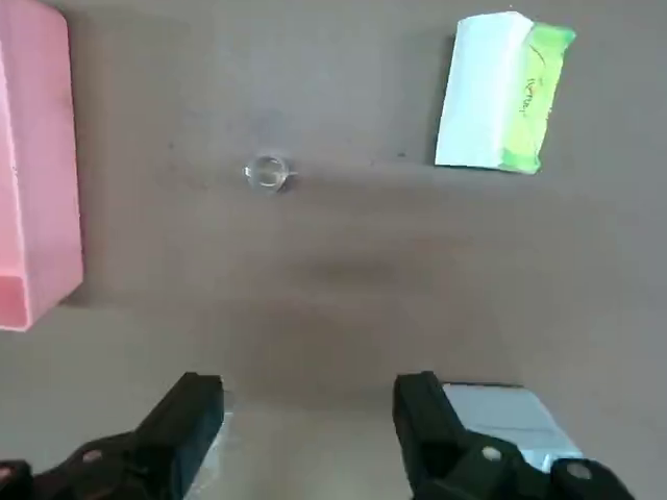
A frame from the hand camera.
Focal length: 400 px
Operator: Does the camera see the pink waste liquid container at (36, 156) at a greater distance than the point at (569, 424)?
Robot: No.
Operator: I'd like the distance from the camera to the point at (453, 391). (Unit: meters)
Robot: About 0.515 m.
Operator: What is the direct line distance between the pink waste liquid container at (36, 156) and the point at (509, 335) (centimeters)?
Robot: About 55.4 cm.
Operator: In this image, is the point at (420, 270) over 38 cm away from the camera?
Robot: Yes.
